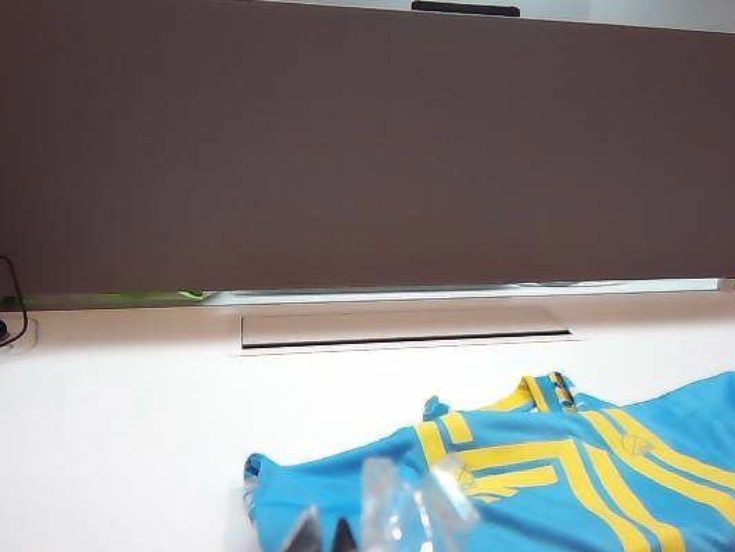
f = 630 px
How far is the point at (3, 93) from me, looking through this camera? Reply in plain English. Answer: 25.4 in or so.
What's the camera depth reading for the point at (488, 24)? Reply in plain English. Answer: The camera is 27.1 in from the point at (488, 24).
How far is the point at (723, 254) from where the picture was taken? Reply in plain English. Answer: Depth: 33.6 in.
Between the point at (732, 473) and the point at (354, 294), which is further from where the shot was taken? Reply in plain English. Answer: The more distant is the point at (354, 294).
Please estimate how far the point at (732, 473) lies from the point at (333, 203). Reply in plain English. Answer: Just about 19.2 in.
